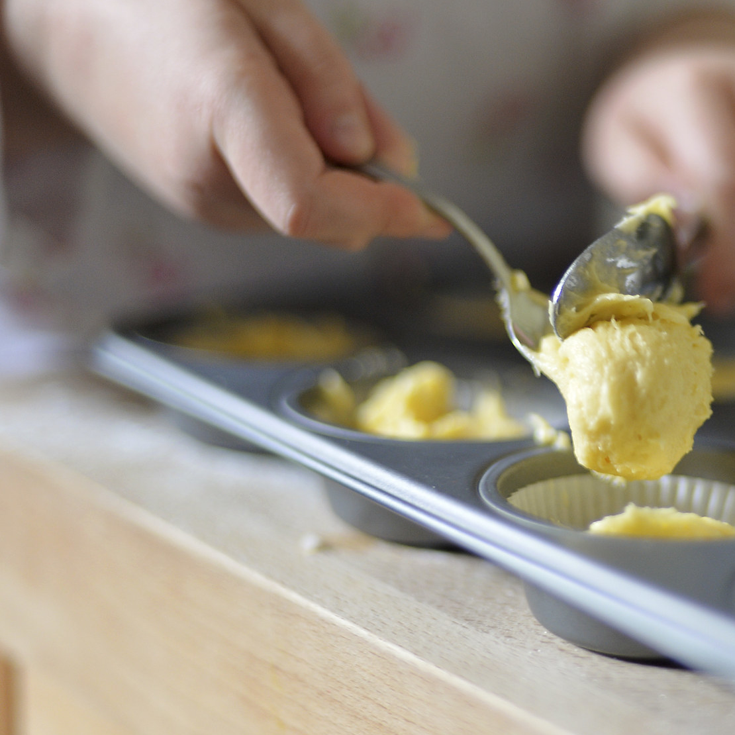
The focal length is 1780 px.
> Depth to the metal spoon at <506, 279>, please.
36.2 cm.
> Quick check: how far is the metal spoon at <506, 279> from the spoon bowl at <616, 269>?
2.3 cm.
